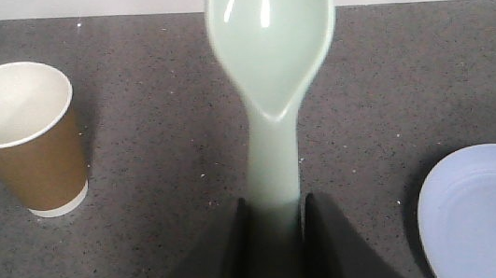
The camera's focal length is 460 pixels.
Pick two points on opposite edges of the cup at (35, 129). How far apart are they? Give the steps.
Actual size ≈ 14.3 cm
Edge pixels: (35, 62), (35, 214)
Apparent size = 214 - 62 = 152 px
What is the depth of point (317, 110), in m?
0.560
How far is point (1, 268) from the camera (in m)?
0.406
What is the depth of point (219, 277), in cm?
7.8
